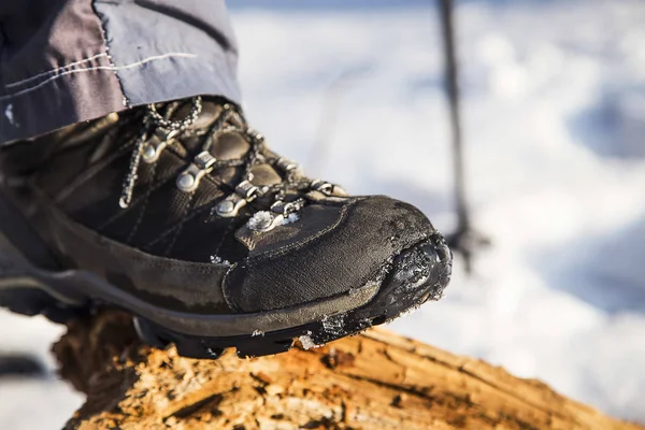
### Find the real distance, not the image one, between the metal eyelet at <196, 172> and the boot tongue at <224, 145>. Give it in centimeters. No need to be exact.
Best guess: 3 cm.

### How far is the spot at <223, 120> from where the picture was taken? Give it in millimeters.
687 mm or so.

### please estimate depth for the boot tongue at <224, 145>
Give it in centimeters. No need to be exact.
I'd say 67 cm.

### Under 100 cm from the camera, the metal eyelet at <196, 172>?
yes

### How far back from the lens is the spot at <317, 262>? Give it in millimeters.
Somewhere near 607 mm.

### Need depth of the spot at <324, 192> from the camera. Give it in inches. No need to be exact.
It's about 26 in away.

